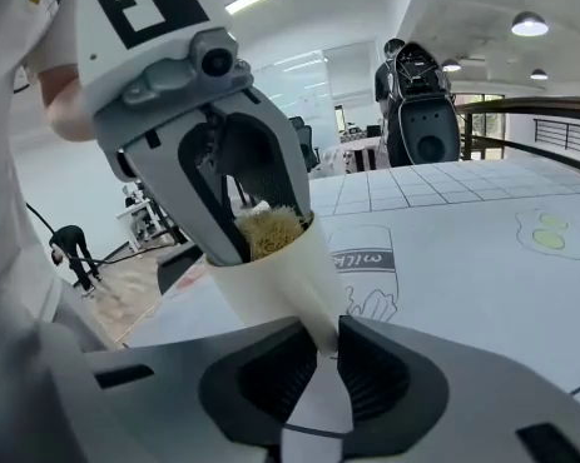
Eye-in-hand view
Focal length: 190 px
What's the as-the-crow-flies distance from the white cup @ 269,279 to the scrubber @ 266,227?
3.1 cm.
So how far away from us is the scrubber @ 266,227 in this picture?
11.2 cm.
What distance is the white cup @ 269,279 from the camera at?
9.8 cm.
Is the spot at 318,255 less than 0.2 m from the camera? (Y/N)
Y.
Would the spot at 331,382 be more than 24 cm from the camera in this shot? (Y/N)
N.
